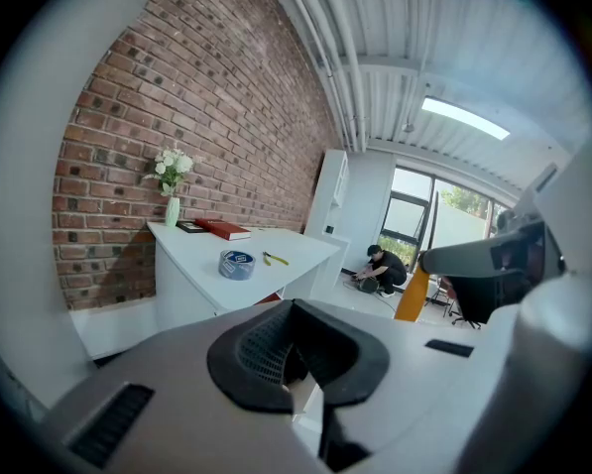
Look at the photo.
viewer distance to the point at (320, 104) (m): 1.4
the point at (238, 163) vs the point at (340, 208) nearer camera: point at (238, 163)
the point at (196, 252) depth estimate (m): 0.4
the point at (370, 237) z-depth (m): 2.8
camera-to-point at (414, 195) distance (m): 2.7
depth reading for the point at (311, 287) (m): 1.1
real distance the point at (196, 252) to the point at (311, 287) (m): 0.8
